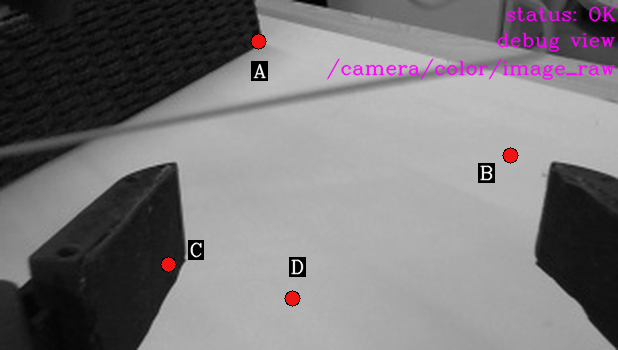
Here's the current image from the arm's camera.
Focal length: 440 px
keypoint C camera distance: 9.0 cm
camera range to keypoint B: 32.1 cm
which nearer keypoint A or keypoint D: Keypoint D
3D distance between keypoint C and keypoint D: 18.0 cm
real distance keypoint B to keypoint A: 33.5 cm
